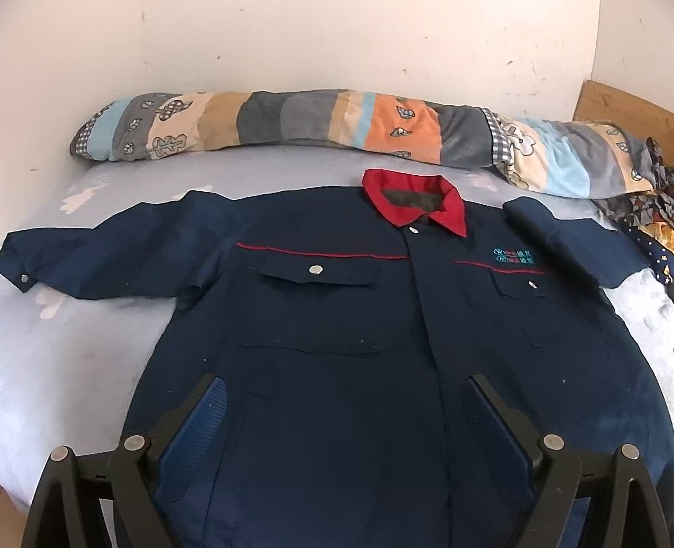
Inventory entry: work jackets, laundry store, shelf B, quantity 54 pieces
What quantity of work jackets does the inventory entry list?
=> 54 pieces
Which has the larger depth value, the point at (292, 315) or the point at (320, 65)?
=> the point at (320, 65)
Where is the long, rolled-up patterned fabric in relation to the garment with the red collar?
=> The patterned roll is lying next to the garment, just beyond its collar.
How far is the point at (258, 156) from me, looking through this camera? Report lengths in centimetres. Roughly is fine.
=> approx. 68 centimetres
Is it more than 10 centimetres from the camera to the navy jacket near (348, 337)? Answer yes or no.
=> yes
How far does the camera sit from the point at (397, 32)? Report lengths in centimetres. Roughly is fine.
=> approx. 90 centimetres
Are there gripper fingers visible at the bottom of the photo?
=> Yes, two of them.
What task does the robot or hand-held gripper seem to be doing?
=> Probably folding clothing.
